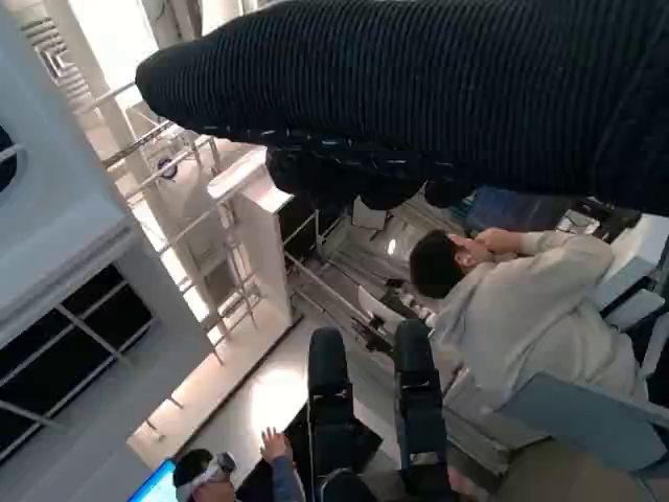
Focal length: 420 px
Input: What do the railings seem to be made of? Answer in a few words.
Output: Painted metal
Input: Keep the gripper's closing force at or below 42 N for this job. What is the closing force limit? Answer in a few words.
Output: 42 N
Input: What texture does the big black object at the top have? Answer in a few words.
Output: Ribbed, with fine ridges
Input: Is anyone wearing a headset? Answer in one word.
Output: Yes
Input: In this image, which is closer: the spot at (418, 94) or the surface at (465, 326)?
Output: Between the surface at (465, 326) and the spot at (418, 94), the nearer to the camera turns out to be the spot at (418, 94).
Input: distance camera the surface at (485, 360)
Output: Relative to the camera, the surface at (485, 360) sits at a depth of 43.7 inches.
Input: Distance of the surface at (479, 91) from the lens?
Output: In camera coordinates, the surface at (479, 91) has a depth of 2.7 inches.
